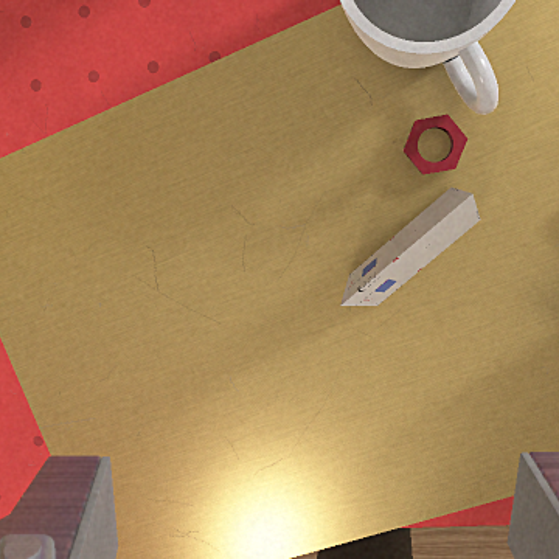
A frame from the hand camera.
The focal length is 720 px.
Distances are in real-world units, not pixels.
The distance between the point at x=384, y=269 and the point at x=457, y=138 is 12 cm.
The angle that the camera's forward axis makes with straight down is 12 deg.
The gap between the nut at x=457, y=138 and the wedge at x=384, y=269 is 1 cm.
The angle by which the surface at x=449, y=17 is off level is 0 deg.
